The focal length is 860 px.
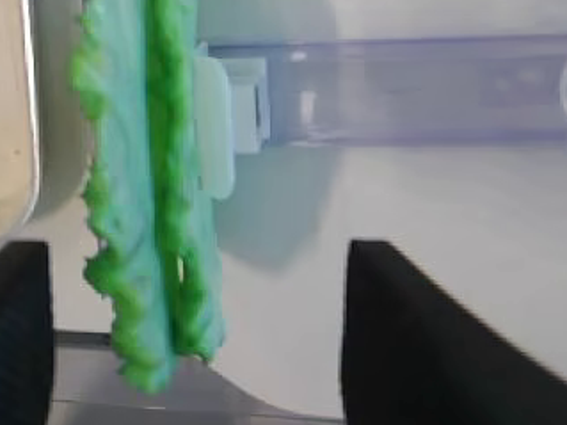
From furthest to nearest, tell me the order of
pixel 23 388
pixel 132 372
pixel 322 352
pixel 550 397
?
pixel 322 352, pixel 132 372, pixel 23 388, pixel 550 397

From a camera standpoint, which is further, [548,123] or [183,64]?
[548,123]

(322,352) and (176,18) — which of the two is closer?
(176,18)

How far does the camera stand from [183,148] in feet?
0.596

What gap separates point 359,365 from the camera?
0.115m

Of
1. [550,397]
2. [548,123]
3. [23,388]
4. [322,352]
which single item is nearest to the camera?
[550,397]

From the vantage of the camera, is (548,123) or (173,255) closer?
(173,255)

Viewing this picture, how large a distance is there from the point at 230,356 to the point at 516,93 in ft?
0.428

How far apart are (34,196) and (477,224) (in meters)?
0.142

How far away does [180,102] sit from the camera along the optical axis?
0.182 metres

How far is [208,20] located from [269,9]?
0.020 meters

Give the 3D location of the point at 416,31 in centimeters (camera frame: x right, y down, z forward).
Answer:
(4.1, -5.6, 27.0)

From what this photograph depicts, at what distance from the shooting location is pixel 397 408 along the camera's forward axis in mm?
101

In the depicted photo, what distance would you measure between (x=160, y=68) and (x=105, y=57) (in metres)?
0.028

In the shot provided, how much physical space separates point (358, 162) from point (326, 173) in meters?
0.011

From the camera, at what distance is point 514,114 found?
0.898 feet

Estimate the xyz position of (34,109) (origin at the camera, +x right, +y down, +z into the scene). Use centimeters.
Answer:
(-7.9, -3.2, 26.7)

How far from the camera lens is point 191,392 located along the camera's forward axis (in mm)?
569

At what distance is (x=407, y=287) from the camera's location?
106 mm

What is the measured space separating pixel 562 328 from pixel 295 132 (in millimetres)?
104

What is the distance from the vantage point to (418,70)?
273 mm

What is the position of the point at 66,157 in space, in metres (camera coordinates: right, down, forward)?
(-0.075, -0.019, 0.294)

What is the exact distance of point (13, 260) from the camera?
10.9cm
